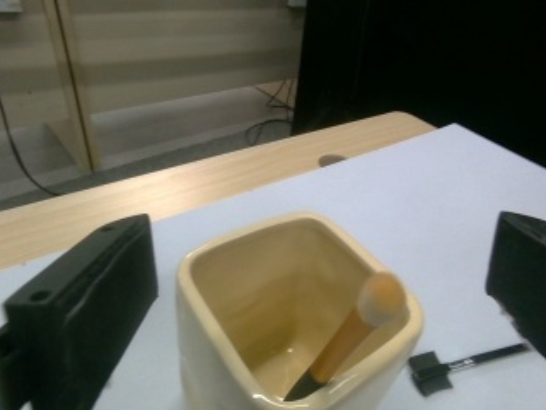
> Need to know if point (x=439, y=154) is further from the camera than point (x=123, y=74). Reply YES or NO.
NO
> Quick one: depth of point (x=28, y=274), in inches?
10.5 in
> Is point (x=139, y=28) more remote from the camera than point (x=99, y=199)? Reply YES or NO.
YES
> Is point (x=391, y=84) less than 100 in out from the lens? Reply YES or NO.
YES
